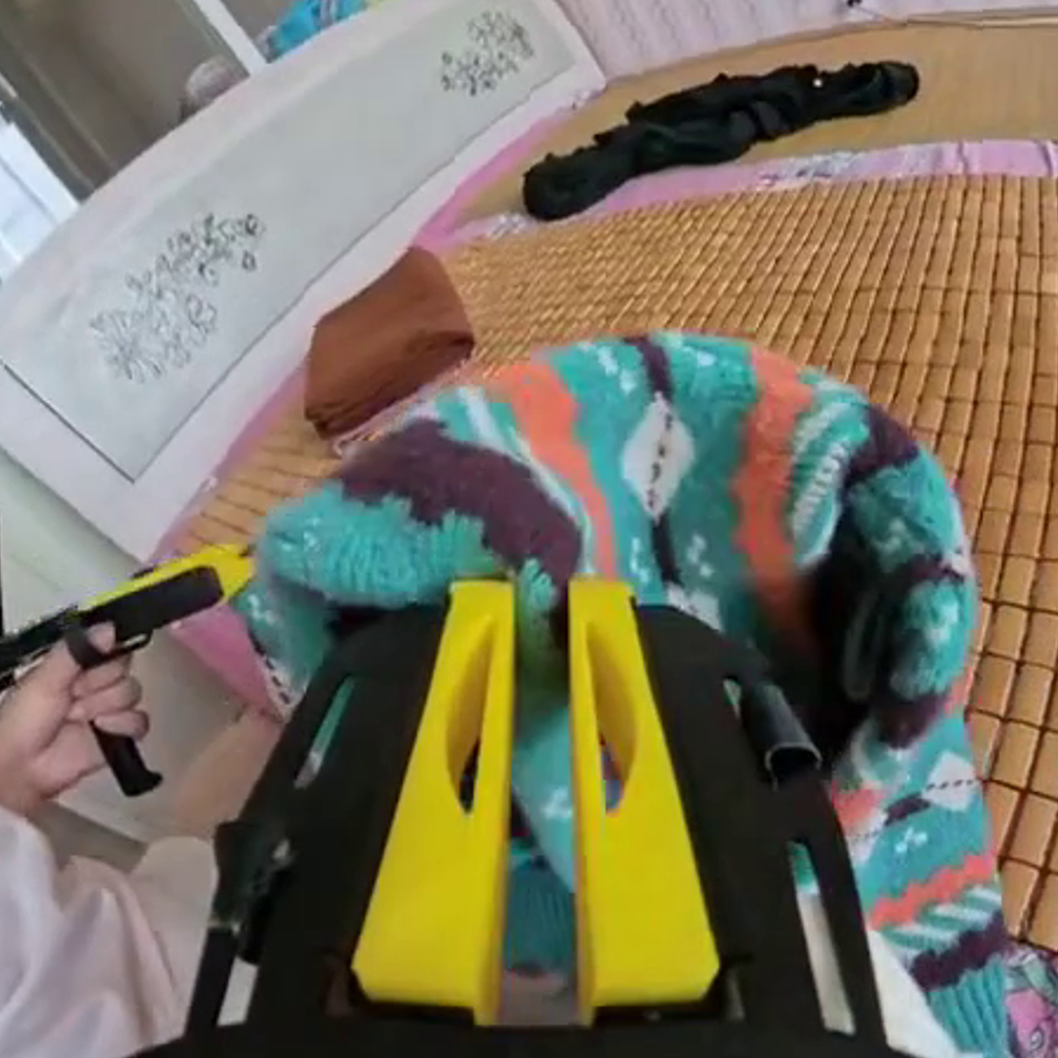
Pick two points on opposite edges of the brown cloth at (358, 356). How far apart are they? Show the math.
Actual span ≈ 25.9 cm
Edges: (305, 393), (456, 292)
Span in pixels = √((456 − 305)² + (393 − 292)²) = 182 px
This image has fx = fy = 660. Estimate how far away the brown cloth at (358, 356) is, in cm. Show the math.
Distance = focal length × actual span / span in pixels = 660 × 25.9 / 182 = 93.9 cm
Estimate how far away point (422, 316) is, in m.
0.86
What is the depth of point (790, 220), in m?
0.75
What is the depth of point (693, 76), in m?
1.33
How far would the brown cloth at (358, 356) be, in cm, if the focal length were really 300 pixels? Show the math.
Distance = focal length × actual span / span in pixels = 300 × 25.9 / 182 = 42.7 cm
